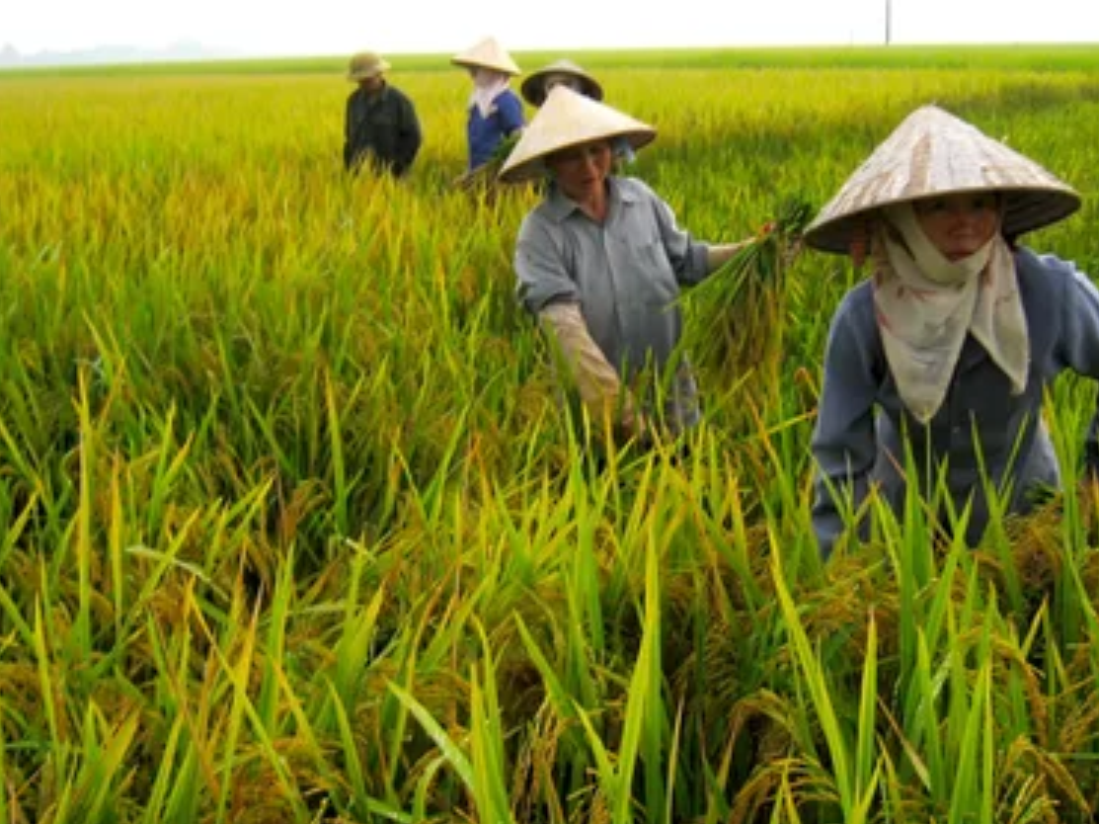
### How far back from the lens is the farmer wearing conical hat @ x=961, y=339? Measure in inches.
76.4 in

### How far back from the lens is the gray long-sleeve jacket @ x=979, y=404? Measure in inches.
83.0 in

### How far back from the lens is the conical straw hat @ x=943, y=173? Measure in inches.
71.4 in

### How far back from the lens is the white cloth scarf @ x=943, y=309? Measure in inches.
77.0 in

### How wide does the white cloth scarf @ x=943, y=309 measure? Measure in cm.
24.6 cm

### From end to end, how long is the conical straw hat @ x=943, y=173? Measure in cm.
39.2 cm

